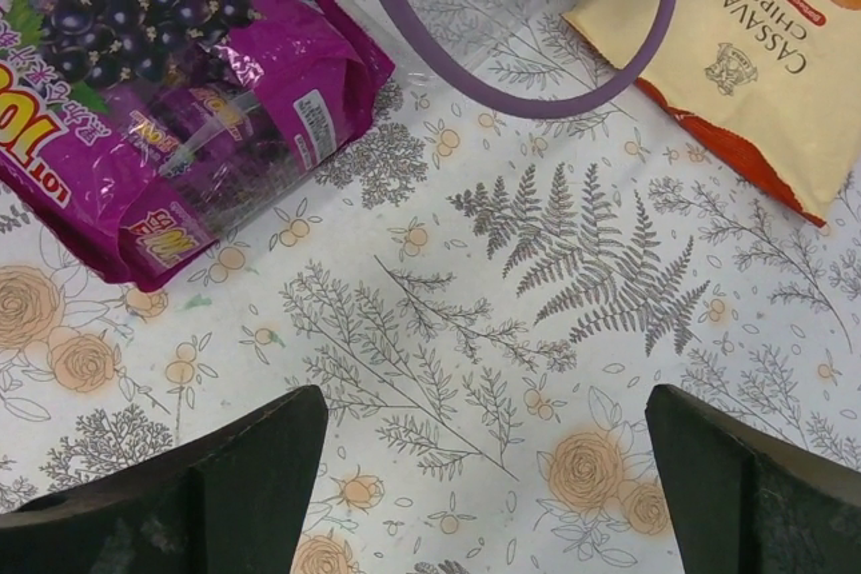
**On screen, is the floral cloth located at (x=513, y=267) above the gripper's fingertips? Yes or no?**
yes

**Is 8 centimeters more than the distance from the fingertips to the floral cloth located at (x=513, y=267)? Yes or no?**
no

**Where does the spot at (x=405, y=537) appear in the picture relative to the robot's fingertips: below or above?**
below

